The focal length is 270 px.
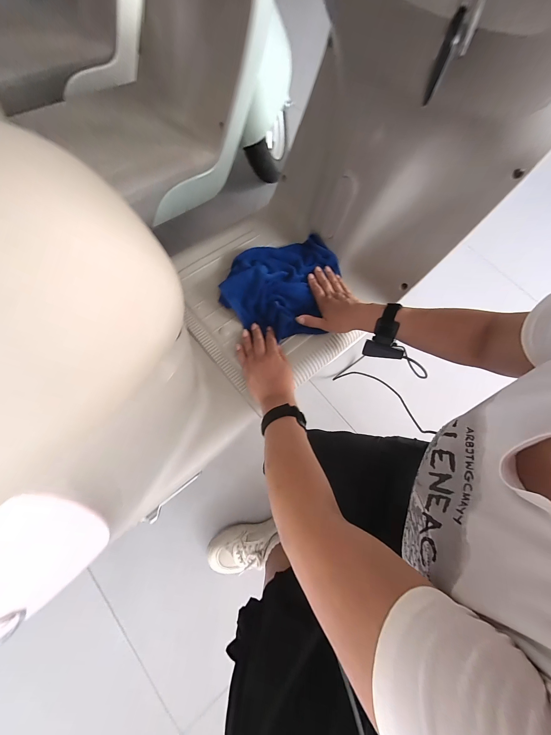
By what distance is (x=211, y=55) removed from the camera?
666 millimetres

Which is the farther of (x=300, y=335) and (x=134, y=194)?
(x=134, y=194)

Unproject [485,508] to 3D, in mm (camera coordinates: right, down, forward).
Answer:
(173, 116, 220)

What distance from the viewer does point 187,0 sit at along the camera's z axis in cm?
57.6

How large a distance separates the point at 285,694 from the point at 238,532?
37.5 centimetres

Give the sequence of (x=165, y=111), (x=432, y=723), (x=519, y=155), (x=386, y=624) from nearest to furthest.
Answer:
(x=432, y=723), (x=386, y=624), (x=519, y=155), (x=165, y=111)

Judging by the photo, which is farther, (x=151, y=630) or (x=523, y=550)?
(x=151, y=630)

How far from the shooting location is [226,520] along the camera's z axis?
0.783 m

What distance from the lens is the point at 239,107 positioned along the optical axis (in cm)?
78.0

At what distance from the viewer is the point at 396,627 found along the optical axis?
0.516 ft

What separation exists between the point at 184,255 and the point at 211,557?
2.434 feet

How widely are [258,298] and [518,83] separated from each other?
413 mm

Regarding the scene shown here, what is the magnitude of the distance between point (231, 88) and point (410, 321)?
81.4cm

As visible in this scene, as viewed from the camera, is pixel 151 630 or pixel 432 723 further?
pixel 151 630

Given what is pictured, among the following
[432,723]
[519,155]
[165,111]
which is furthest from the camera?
[165,111]

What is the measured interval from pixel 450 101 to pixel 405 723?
0.507 metres

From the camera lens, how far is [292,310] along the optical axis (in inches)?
20.86

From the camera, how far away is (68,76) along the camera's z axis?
2.885 ft

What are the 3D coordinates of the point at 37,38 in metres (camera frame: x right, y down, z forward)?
(-0.833, -1.153, 0.934)

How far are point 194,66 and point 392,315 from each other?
840mm

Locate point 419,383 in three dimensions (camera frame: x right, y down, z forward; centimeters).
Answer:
(33.5, 3.7, 62.2)

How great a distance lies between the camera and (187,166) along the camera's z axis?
0.714m

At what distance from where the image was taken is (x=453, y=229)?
0.462 meters
